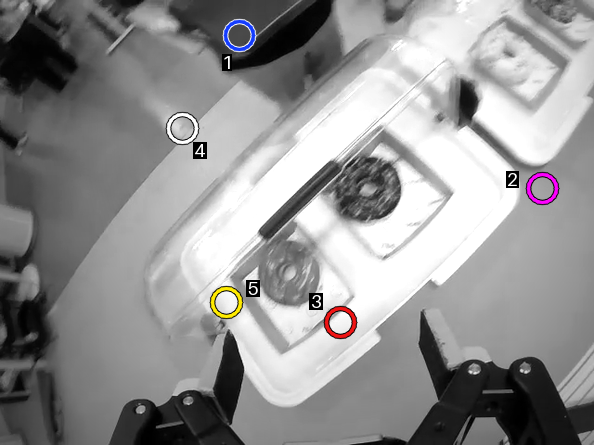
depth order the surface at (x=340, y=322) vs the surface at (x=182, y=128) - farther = The surface at (x=182, y=128)
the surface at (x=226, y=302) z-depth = 47.6 centimetres
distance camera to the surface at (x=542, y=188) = 38.5 centimetres
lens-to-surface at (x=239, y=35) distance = 40.0 centimetres
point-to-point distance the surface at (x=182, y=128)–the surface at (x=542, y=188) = 173.8 centimetres
